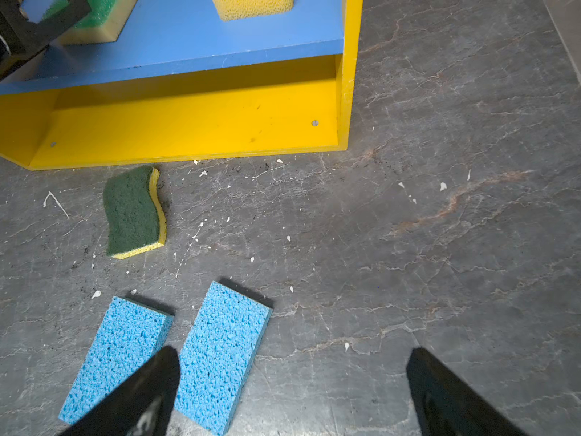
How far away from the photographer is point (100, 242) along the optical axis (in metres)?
0.344

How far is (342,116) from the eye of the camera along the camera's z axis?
0.892ft

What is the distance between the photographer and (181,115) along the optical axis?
0.379 m

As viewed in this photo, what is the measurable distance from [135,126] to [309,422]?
436 mm

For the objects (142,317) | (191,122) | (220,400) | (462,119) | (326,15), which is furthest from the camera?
(191,122)

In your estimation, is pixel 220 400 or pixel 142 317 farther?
pixel 142 317

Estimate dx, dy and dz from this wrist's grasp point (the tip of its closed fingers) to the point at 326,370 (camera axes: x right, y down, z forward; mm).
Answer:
(34, 96, 155)

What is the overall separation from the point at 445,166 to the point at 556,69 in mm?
203

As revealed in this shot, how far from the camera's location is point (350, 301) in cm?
26.7

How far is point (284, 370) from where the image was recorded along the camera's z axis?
25.6cm

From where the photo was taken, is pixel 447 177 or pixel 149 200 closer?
pixel 447 177

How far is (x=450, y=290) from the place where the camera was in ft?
0.833

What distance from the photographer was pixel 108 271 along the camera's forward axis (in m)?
0.328

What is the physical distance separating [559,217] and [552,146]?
0.085 meters

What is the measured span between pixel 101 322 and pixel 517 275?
477 millimetres

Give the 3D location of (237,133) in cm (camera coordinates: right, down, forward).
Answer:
(-7.6, -11.3, 35.1)

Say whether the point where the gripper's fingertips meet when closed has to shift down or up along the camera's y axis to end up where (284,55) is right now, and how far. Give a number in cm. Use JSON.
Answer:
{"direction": "up", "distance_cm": 18.1}

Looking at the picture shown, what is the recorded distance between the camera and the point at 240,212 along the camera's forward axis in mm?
324

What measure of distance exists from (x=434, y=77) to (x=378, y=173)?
165mm

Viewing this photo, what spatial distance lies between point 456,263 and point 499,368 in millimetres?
96

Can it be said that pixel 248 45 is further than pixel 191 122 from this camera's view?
No

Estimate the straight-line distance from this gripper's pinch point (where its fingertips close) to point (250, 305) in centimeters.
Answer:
18.5

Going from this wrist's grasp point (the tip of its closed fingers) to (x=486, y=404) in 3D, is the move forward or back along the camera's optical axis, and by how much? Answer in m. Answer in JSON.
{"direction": "back", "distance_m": 0.032}

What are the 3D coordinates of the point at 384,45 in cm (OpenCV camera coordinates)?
(14.7, -24.9, 37.5)

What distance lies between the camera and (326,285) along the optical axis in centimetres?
27.7

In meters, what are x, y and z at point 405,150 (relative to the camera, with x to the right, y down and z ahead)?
(0.150, -0.082, 0.314)

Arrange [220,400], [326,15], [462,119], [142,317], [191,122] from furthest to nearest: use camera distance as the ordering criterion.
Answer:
[191,122]
[462,119]
[142,317]
[220,400]
[326,15]
